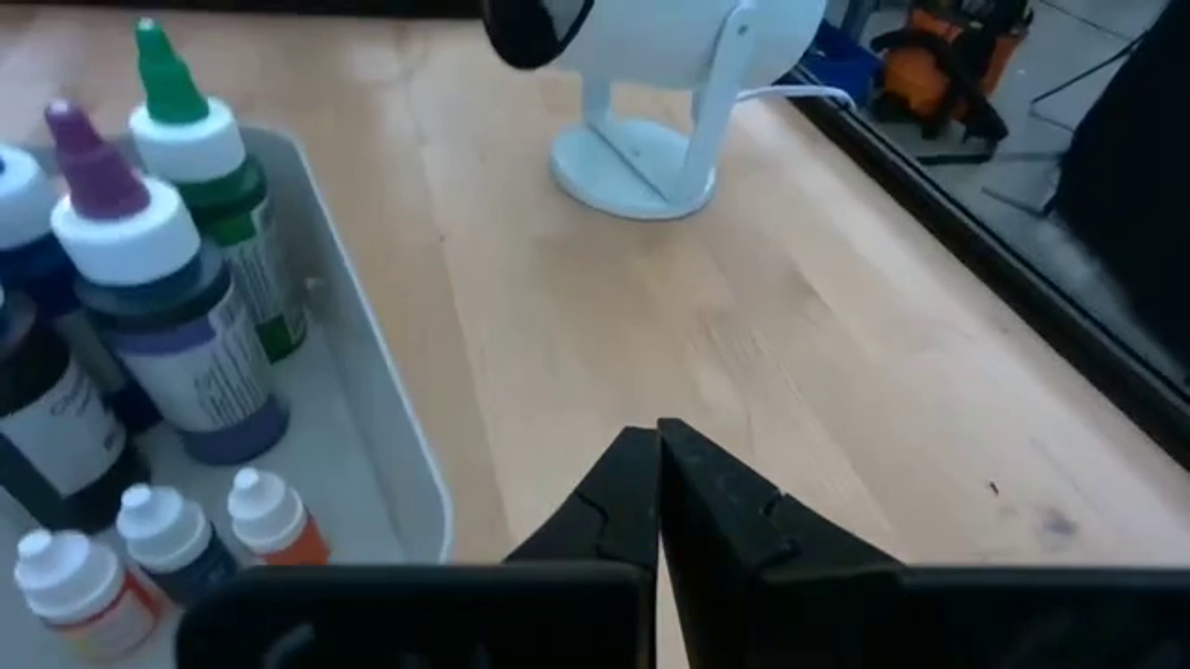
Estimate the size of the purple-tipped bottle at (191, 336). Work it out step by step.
True size ≈ 11.2 cm
Endpoints: (56, 146), (271, 447)
Apparent size = √((271 - 56)² + (447 - 146)²) = 370 px
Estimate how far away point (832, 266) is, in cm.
34.3
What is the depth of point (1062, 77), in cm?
332.4
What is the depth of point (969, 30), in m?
2.27
